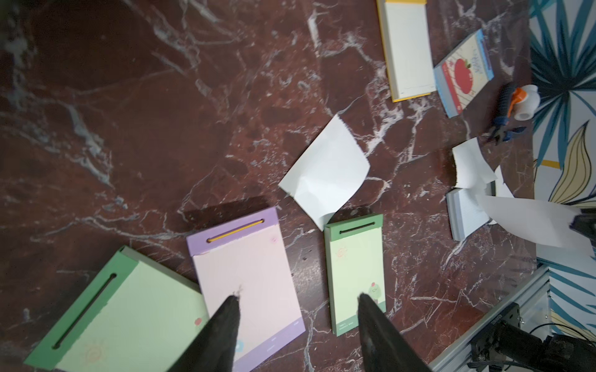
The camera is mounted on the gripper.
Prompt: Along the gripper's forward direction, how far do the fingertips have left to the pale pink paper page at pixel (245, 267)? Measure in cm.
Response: 9.7 centimeters forward.

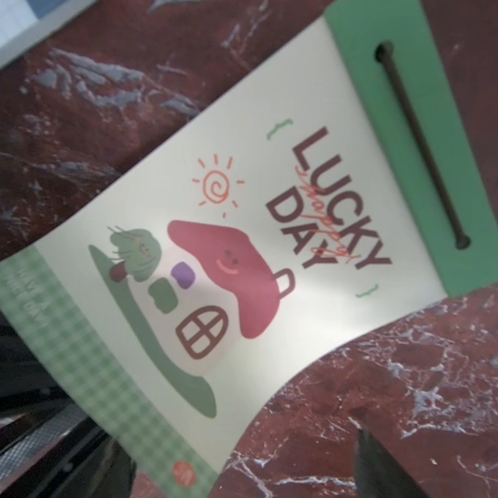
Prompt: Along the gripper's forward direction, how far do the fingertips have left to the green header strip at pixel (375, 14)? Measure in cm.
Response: 3.5 centimeters forward.

